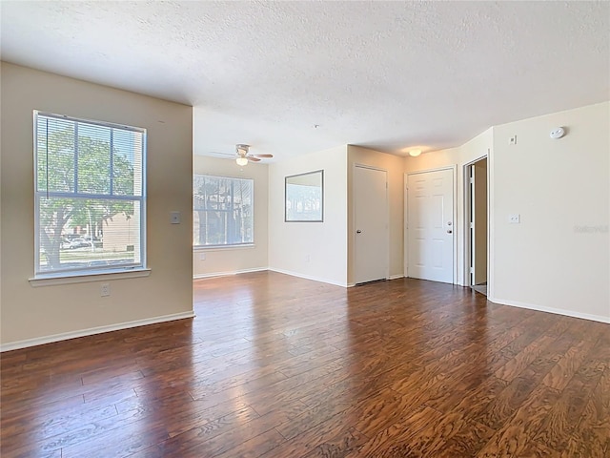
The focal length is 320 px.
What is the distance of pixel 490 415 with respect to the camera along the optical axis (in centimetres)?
184

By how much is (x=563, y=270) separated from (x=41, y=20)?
5454 millimetres

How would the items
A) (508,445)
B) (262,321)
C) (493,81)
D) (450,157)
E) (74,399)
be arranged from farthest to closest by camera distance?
(450,157) → (262,321) → (493,81) → (74,399) → (508,445)

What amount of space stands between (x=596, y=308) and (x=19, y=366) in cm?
557

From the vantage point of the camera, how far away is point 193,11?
203 centimetres

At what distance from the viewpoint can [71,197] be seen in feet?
10.0

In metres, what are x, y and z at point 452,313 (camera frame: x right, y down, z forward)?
(1.79, 1.02, 3.90)

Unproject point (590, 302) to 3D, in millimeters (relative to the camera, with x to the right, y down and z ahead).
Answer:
(3244, 839, 3646)

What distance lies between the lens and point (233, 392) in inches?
82.2

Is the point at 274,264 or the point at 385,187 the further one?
the point at 274,264

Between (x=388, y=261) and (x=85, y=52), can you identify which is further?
(x=388, y=261)

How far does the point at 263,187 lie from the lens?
24.3 feet

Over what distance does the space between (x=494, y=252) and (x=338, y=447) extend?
384cm

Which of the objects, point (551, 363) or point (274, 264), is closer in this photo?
point (551, 363)

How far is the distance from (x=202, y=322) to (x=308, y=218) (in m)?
3.35

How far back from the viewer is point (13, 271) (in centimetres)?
278

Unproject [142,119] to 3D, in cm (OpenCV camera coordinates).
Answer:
(-172, -115, 339)

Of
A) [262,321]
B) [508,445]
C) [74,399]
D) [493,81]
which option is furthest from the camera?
[262,321]

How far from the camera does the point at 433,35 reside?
2.25 meters

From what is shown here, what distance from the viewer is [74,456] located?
1507 millimetres

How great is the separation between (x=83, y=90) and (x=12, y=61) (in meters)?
0.51

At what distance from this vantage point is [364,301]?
4.56 m

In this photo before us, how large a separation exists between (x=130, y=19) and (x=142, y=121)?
1.43 metres
